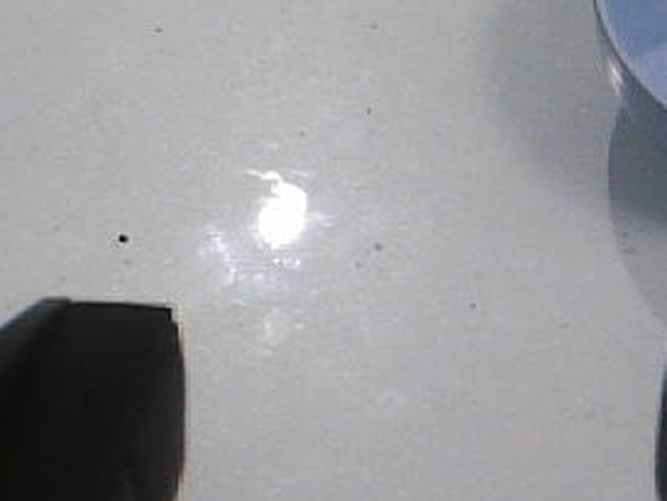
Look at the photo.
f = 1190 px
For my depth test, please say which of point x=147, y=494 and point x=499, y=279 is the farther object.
point x=499, y=279
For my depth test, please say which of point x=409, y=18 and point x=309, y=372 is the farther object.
point x=409, y=18
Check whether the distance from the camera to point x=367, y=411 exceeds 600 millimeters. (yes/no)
no
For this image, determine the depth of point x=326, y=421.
343 millimeters
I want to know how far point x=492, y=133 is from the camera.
390 millimeters
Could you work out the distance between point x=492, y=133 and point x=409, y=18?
57 millimeters
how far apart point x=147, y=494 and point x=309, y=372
246 millimeters
